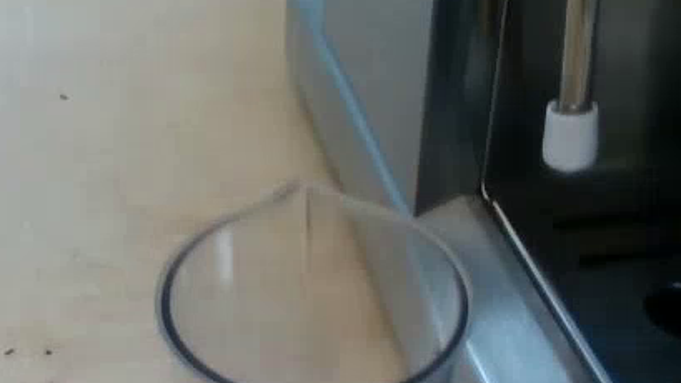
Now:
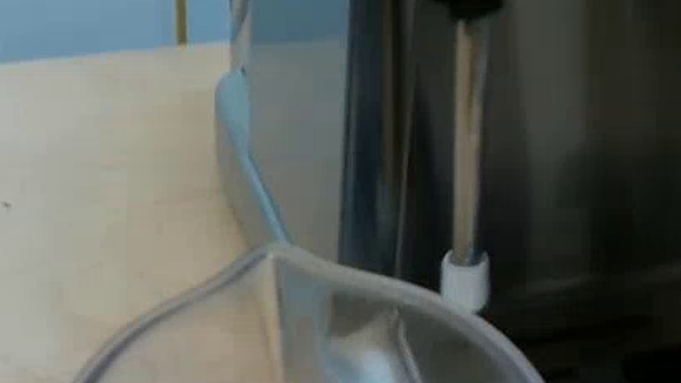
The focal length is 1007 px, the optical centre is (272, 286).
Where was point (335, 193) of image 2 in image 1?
[425, 36]
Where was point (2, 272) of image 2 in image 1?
[58, 161]
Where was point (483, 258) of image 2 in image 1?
[592, 107]
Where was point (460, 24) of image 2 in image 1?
out of view
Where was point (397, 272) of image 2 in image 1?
[490, 133]
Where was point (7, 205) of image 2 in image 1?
[65, 99]
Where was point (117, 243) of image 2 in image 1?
[179, 138]
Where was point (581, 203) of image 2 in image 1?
out of view
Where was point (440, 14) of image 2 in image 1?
out of view
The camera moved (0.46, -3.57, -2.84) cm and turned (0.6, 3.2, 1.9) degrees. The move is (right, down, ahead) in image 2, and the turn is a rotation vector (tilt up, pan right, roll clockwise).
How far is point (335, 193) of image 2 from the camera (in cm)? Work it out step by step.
Same point in image 1: (425, 36)
Lens distortion: small
With the camera's turn undone = (425, 36) rotated by (-0.6, -3.2, -1.9) degrees = (359, 45)
Parallax in y = 45 - 193 = -148 px
Pixels from centre = 45 - 286 = -241 px
Depth = (focal length · move down - pixels from centre · move ahead) / parallax = (1007 · (-3.57) - (-241) · (-2.84)) / (-148) = (-3594.99 - 684.44) / (-148) = -4279.43 / (-148) = 28.9 cm
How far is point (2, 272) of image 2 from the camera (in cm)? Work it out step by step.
Same point in image 1: (58, 161)
Lens distortion: small
With the camera's turn undone = (58, 161) rotated by (-0.6, -3.2, -1.9) degrees = (-5, 178)
Parallax in y = 178 - 272 = -94 px
Pixels from centre = 178 - 286 = -108 px
Depth = (focal length · move down - pixels from centre · move ahead) / parallax = (1007 · (-3.57) - (-108) · (-2.84)) / (-94) = (-3594.99 - 306.72) / (-94) = -3901.71 / (-94) = 41.5 cm
